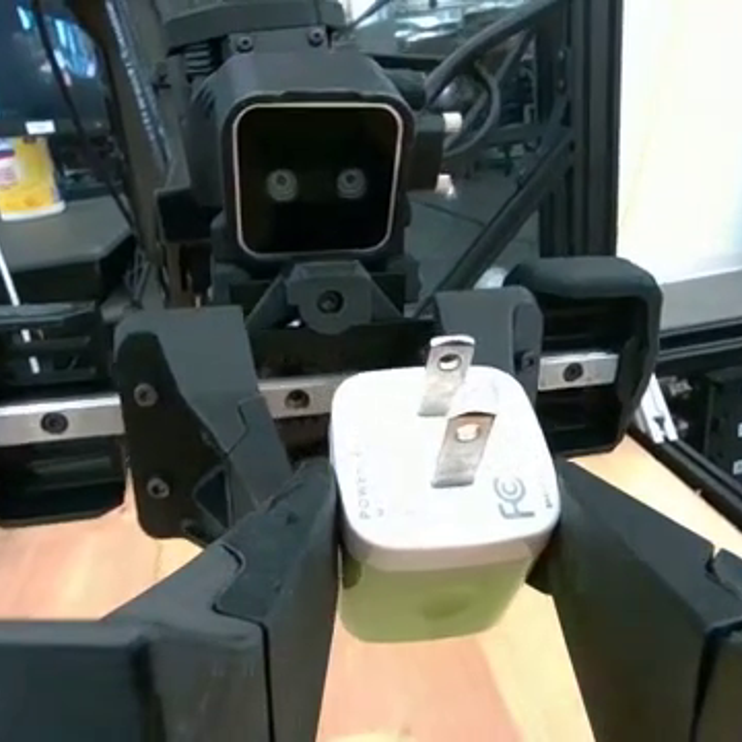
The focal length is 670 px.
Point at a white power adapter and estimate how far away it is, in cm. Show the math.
Location: (444, 466)
Endpoints: (341, 494), (555, 480)
Span in pixels = √((555 − 341)² + (494 − 480)²) = 214 px
True span ≈ 3.1 cm
Depth = focal length × true span ÷ span in pixels = 670 × 3.1 ÷ 214 = 9.7 cm
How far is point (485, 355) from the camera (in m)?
0.163
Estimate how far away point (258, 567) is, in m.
0.069
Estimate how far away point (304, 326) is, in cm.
18.4
